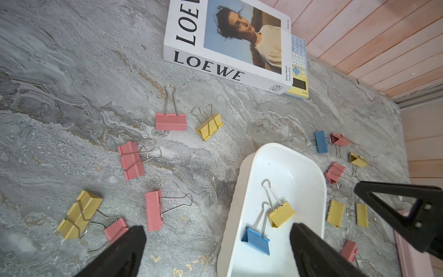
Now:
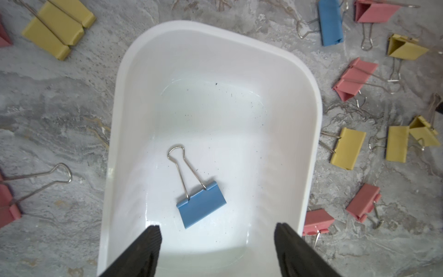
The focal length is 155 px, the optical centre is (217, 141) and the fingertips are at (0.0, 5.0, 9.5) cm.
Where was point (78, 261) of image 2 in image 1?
[181, 264]
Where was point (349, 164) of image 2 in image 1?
[338, 223]
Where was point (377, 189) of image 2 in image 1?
[355, 244]
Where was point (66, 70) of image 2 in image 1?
[203, 145]
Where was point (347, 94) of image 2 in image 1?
[332, 180]
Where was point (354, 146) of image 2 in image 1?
[339, 212]
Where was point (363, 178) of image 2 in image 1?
[346, 236]
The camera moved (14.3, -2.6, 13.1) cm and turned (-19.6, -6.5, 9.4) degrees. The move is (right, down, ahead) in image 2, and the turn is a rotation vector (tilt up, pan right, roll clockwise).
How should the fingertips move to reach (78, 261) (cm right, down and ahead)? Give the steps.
Match in image 1: (181, 264)
Lens distortion: small
Without the rotation = (181, 264) rotated by (19.6, 6.5, -9.4) degrees = (217, 195)
Disparity in x = 217 − 78 = 139 px
Pixels from centre = 217 − 217 = 0 px
Depth = (focal length × move right − pixels from centre × move ahead) / disparity = (155 × 14.3 − 0 × 13.1) / 139 = (2216.5 − 0) / 139 = 2216.5 / 139 = 15.9 cm
Right of the camera ≈ -14.3 cm
Down from the camera ≈ 11.5 cm
Offset = (right, down, depth) − fingertips = (-14.3, 11.5, 15.9) − (0.0, 5.0, 9.5) = (-14.3, 6.5, 6.4) cm
If I closed now, would that point be between the fingertips? no
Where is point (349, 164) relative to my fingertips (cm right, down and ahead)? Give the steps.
Match in image 1: (338, 223)
Lens distortion: small, but non-square pixels can throw off triangulation
Estimated depth ≈ 20.7 cm
Right of the camera ≈ 17.7 cm
Down from the camera ≈ 2.8 cm
Offset = (right, down, depth) − fingertips = (17.7, 2.8, 20.7) − (0.0, 5.0, 9.5) = (17.7, -2.2, 11.2) cm
If I closed now, would that point be between the fingertips? no
